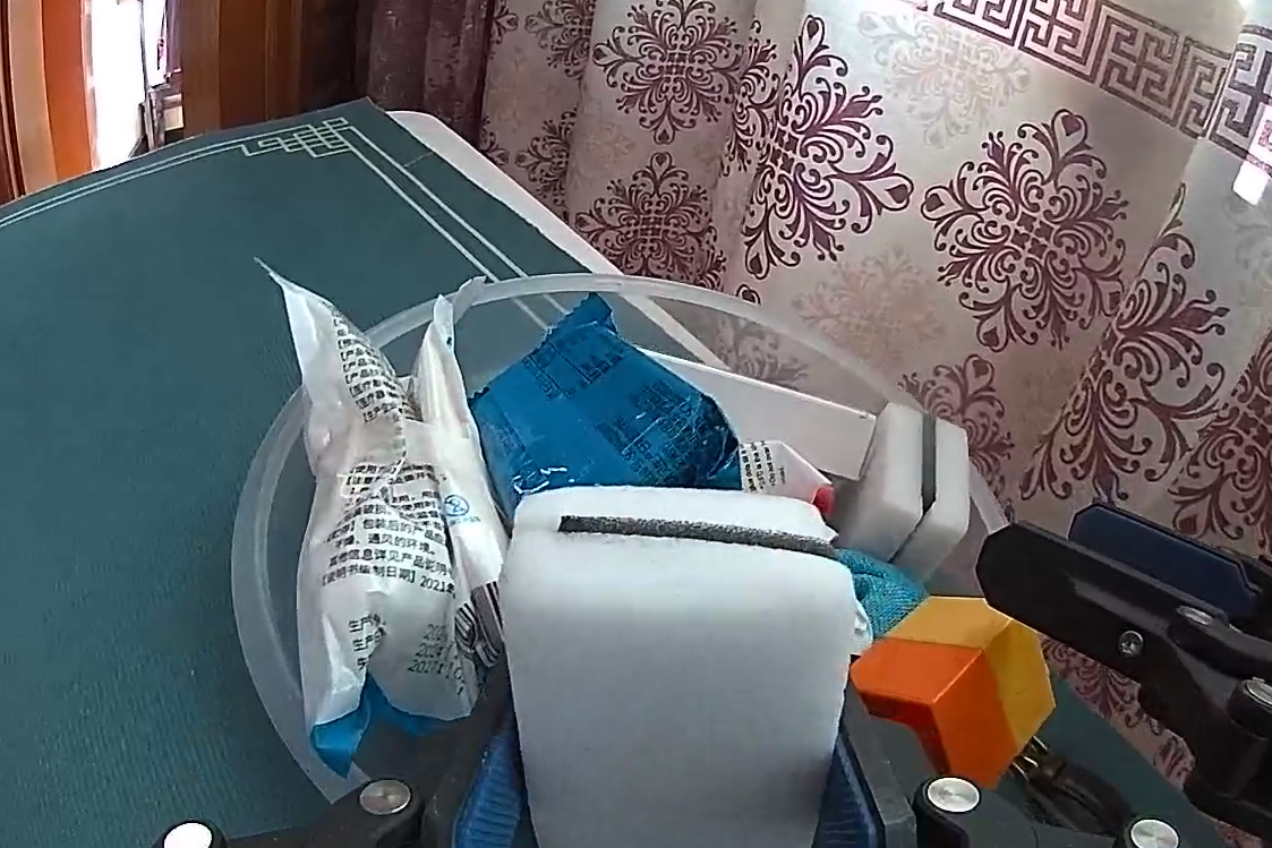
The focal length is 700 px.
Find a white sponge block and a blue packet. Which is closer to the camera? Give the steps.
White sponge block: at (679, 674), depth ≈ 8.6 cm
Blue packet: at (585, 413), depth ≈ 14.8 cm
Comparison: 8.6 < 14.8
Answer: white sponge block
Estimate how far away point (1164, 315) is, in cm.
19.5
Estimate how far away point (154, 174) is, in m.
0.332
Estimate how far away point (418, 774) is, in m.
0.079
